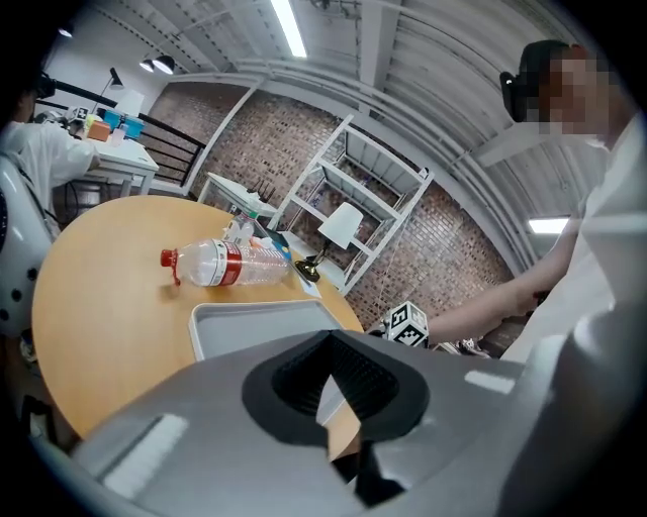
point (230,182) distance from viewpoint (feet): 5
